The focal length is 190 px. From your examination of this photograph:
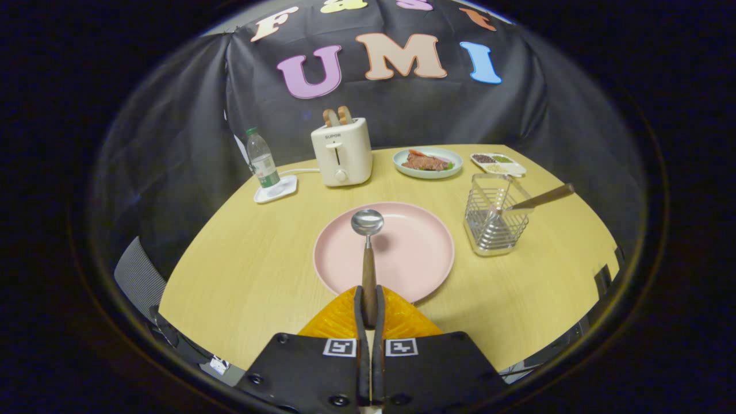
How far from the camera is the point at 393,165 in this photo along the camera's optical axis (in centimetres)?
57.5

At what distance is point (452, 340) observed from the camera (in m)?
0.061

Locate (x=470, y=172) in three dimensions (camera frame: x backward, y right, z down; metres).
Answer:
(-0.483, 0.287, -0.142)

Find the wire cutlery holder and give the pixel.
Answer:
(494, 221)

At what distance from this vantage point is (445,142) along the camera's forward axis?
2.505 ft

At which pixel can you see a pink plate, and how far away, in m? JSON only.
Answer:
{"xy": [414, 259], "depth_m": 0.266}

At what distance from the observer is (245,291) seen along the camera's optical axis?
23.8 centimetres

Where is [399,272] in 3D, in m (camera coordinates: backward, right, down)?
(-0.251, 0.040, 0.093)

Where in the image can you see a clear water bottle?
(262, 161)

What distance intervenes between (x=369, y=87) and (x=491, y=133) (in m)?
0.606

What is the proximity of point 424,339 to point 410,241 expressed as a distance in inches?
9.18

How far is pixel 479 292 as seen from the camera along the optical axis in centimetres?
20.2

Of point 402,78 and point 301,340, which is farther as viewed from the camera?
point 402,78

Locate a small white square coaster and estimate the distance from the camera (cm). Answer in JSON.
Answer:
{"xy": [276, 190], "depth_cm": 50.9}

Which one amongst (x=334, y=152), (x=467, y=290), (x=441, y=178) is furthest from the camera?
(x=441, y=178)

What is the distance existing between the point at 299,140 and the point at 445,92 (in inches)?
28.03

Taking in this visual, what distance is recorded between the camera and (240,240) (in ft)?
1.168

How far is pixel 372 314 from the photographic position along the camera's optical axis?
0.375 feet

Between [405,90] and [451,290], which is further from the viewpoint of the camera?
[405,90]

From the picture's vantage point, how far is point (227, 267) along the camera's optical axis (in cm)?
28.5

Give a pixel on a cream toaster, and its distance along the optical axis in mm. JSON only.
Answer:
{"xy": [342, 152], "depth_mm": 413}

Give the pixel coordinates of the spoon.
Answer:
(367, 241)

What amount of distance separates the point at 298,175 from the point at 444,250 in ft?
1.860
